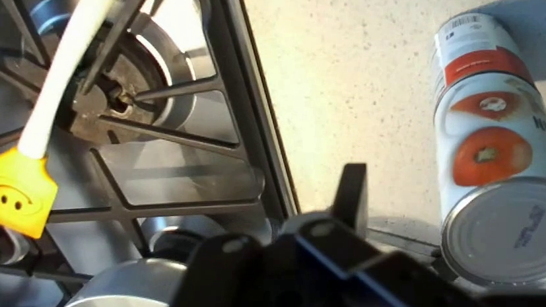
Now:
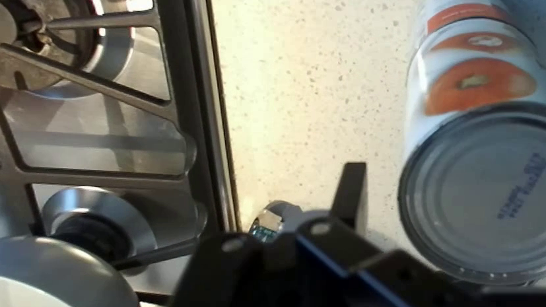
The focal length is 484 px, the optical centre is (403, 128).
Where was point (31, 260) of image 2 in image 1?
[145, 278]
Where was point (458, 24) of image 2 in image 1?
[470, 80]
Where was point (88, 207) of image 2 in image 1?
[176, 225]
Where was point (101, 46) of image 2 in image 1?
[171, 99]
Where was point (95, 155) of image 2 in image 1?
[176, 183]
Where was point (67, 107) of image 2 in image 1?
[148, 148]
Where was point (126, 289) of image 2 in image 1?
hidden
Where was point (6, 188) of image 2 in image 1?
[116, 222]
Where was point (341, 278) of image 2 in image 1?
on the gripper
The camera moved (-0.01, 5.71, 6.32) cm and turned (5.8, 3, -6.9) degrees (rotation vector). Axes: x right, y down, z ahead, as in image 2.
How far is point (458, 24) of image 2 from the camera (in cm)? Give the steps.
In image 1: (470, 80)
Lens distortion: small
With the camera's turn undone = (470, 80) rotated by (-5.8, -3, 6.9) degrees = (446, 136)
Shift in y = 136 - 24 = 112 px
Pixels from centre = 136 - 128 = 8 px
Depth = (focal length * move down - pixels from centre * move ahead) / shift = (484 * 5.71 - 8 * 6.32) / 112 = (2763.64 - 50.56) / 112 = 2713.08 / 112 = 24.2 cm
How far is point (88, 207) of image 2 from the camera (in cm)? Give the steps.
In image 1: (176, 225)
Lens distortion: small
With the camera's turn undone = (176, 225) rotated by (-5.8, -3, 6.9) degrees = (125, 249)
Shift in y = 249 - 207 = 42 px
Pixels from centre = 249 - 128 = 121 px
Depth = (focal length * move down - pixels from centre * move ahead) / shift = (484 * 5.71 - 121 * 6.32) / 42 = (2763.64 - 764.72) / 42 = 1998.92 / 42 = 47.6 cm
